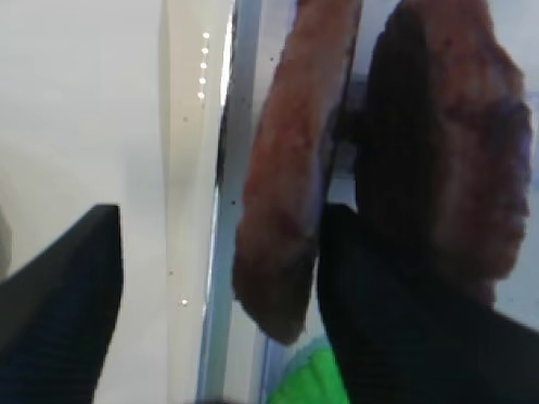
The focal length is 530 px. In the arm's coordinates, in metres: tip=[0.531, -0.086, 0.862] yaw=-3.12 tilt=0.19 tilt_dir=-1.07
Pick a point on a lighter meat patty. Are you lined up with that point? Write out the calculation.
Lighter meat patty: at (289, 212)
Going straight down, the gripper lands at: (236, 154)
Offset right in the picture ≈ 0.015 m
Offset up in the picture ≈ 0.013 m (as if seen from straight overhead; perspective puts the point's pixel below the landing spot)
Picture right, in the arm's axes = (cos(yaw), sin(yaw)) = (cos(-3.12), sin(-3.12)) = (-1.000, -0.022)
Picture up, in the arm's axes = (-sin(yaw), cos(yaw)) = (0.022, -1.000)
Move = offset right × picture right + offset up × picture up = 0.015 × (-1.000, -0.022) + 0.013 × (0.022, -1.000) = (-0.015, -0.013) m
New position = tip + move = (0.531, -0.086) + (-0.015, -0.013) = (0.516, -0.099) m
Length of the move = √((-0.015)² + (-0.013)²) = 0.01985 m
Lined up (within 0.02 m)? 0.01985 < 0.02, so yes
